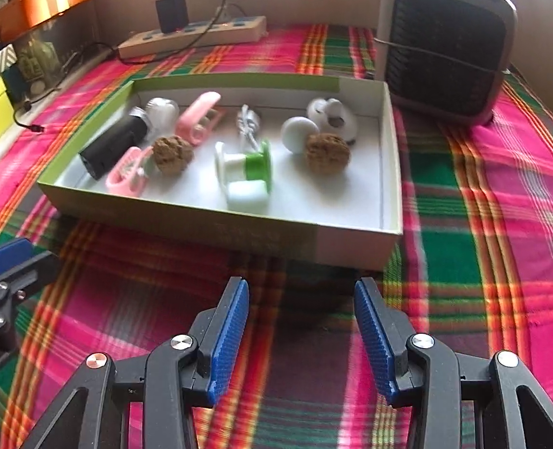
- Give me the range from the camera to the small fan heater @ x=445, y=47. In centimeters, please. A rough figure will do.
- Depth: 17 centimeters.
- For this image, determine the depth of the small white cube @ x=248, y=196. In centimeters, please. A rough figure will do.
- Roughly 19 centimeters from the viewpoint.
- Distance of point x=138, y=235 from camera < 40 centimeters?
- Yep.
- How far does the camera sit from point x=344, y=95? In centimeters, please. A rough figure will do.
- About 22 centimeters from the camera.
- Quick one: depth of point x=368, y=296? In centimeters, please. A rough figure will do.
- Roughly 10 centimeters from the viewpoint.
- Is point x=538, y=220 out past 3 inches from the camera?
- Yep.
